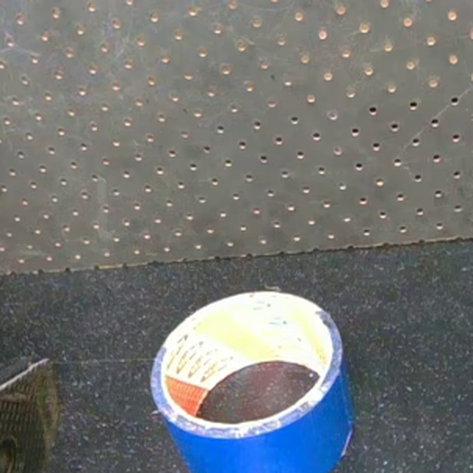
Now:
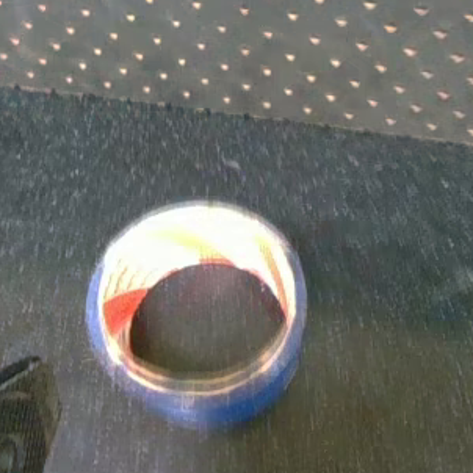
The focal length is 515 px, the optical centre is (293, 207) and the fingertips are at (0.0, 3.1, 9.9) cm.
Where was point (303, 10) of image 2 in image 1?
[306, 149]
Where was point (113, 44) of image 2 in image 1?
[169, 212]
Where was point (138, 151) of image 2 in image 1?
[194, 293]
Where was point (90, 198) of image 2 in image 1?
[155, 332]
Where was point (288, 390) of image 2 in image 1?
[348, 456]
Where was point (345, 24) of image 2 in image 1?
[341, 152]
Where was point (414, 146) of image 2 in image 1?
[429, 247]
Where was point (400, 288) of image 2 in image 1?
[439, 353]
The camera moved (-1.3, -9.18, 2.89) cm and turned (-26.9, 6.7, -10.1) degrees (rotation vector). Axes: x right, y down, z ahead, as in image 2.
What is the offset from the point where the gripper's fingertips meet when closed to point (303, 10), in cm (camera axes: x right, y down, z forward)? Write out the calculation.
Match in image 1: (306, 149)
Lens distortion: small
Corrected for the turn = (306, 149) rotated by (26.9, -6.7, 10.1) degrees = (278, -133)
Parallax in y = -133 - 10 = -143 px
Pixels from centre = -133 - 207 = -340 px
Depth = (focal length * move down - pixels from centre * move ahead) / parallax = (515 * (-9.18) - (-340) * 2.89) / (-143) = (-4727.7 - (-982.6)) / (-143) = -3745.1 / (-143) = 26.2 cm
Right of the camera = (x - centre x) * depth / focal length = (303 - 293) * 26.2 / 515 = 0.5 cm
Down from the camera = (y - centre y) * depth / focal length = (10 - 207) * 26.2 / 515 = -10.0 cm
Offset = (right, down, depth) - fingertips = (0.5, -10.0, 26.2) - (0.0, 3.1, 9.9) = (0.5, -13.1, 16.3) cm
Would the fingertips close on that exact spot? no
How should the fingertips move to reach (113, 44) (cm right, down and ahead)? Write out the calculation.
Match in image 1: (169, 212)
Lens distortion: small
Corrected for the turn = (169, 212) rotated by (26.9, -6.7, 10.1) degrees = (107, -86)
Parallax in y = -86 - 44 = -130 px
Pixels from centre = -86 - 207 = -293 px
Depth = (focal length * move down - pixels from centre * move ahead) / parallax = (515 * (-9.18) - (-293) * 2.89) / (-130) = (-4727.7 - (-846.77)) / (-130) = -3880.93 / (-130) = 29.9 cm
Right of the camera = (x - centre x) * depth / focal length = (113 - 293) * 29.9 / 515 = -10.5 cm
Down from the camera = (y - centre y) * depth / focal length = (44 - 207) * 29.9 / 515 = -9.5 cm
Offset = (right, down, depth) - fingertips = (-10.5, -9.5, 29.9) - (0.0, 3.1, 9.9) = (-10.5, -12.6, 20.0) cm
Would the fingertips close on that exact spot? no
